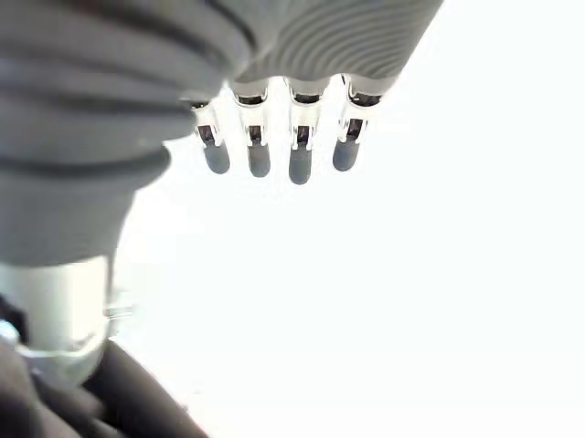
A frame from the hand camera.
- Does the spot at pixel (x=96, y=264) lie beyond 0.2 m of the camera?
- no
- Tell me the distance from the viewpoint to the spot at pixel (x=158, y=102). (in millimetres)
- Looks like 60 mm.
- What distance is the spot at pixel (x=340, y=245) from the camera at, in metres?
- The depth is 0.565 m.
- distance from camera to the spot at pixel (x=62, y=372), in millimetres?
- About 93 mm from the camera.
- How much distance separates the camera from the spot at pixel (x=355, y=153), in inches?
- Looks like 6.4 in.
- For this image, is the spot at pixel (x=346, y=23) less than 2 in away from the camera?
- no
